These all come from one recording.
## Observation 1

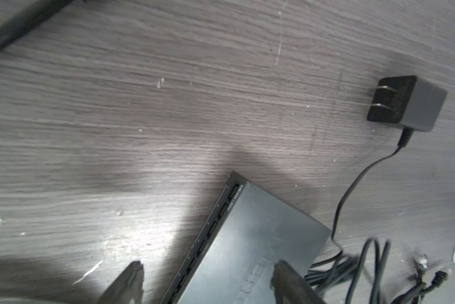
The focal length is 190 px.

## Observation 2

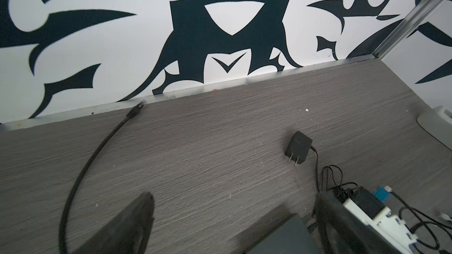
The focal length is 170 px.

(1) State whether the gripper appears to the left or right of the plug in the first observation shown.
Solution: left
